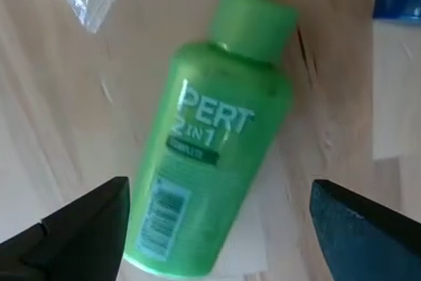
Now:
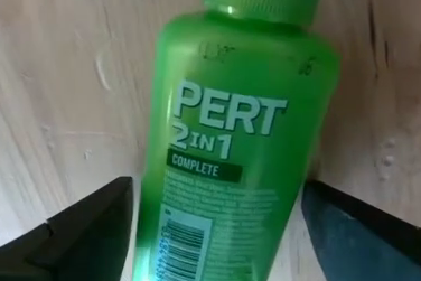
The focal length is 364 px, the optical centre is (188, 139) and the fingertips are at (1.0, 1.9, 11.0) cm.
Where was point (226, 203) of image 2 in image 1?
[203, 179]
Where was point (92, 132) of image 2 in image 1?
[100, 133]
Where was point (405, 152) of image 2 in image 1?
[340, 139]
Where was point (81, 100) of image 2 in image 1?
[90, 110]
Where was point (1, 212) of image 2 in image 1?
[27, 199]
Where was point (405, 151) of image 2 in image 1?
[340, 138]
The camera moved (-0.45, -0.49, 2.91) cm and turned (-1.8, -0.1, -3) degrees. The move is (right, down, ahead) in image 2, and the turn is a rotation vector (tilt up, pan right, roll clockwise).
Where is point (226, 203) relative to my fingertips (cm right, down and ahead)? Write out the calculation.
In image 1: (203, 179)
Lens distortion: small
Without the rotation = (203, 179) rotated by (1.8, 0.1, 3) degrees = (202, 168)
Disparity in y = 168 − 203 = -35 px
Pixels from centre = 168 − 139 = 29 px
Depth = (focal length × move down − pixels from centre × move ahead) ÷ disparity = (364 × (-0.49) − 29 × 2.91) ÷ (-35) = (-178.36 − 84.39) ÷ (-35) = -262.75 ÷ (-35) = 7.5 cm
Right of the camera = (x − centre x) × depth ÷ focal length = (226 − 188) × 7.5 ÷ 364 = 0.8 cm
Down from the camera = (y − centre y) × depth ÷ focal length = (203 − 139) × 7.5 ÷ 364 = 1.3 cm
From the fingertips = (right, down, depth) − fingertips = (0.8, 1.3, 7.5) − (1.0, 1.9, 11.0) = (-0.2, -0.6, -3.5) cm
Would closing now pinch that exact spot? maybe
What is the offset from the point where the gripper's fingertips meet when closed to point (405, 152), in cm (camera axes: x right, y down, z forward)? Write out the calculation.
In image 1: (340, 139)
Lens distortion: small
Without the rotation = (340, 139) rotated by (1.8, 0.1, 3) degrees = (341, 136)
Disparity in x = 341 − 405 = -64 px
Pixels from centre = 341 − 188 = 153 px
Depth = (focal length × move right − pixels from centre × move ahead) ÷ disparity = (364 × (-0.45) − 153 × 2.91) ÷ (-64) = (-163.8 − 445.23) ÷ (-64) = -609.03 ÷ (-64) = 9.5 cm
Right of the camera = (x − centre x) × depth ÷ focal length = (405 − 188) × 9.5 ÷ 364 = 5.7 cm
Down from the camera = (y − centre y) × depth ÷ focal length = (152 − 139) × 9.5 ÷ 364 = 0.3 cm
From the fingertips = (right, down, depth) − fingertips = (5.7, 0.3, 9.5) − (1.0, 1.9, 11.0) = (4.7, -1.6, -1.5) cm
Would closing now pinch that exact spot? no
